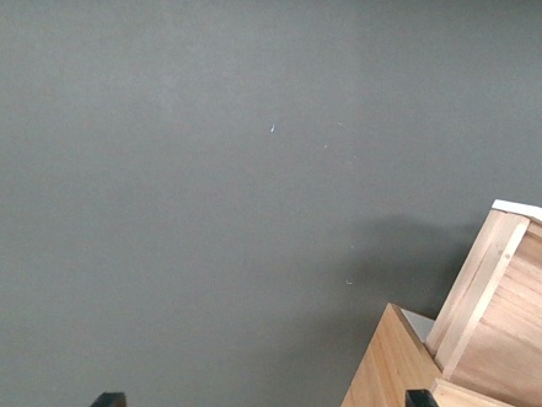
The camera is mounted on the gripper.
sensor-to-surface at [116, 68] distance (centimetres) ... 56.2
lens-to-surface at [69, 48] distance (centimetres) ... 56.3
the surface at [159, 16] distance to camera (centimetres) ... 55.3
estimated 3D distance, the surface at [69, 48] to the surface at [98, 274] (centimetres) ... 26.4
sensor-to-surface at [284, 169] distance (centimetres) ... 56.6
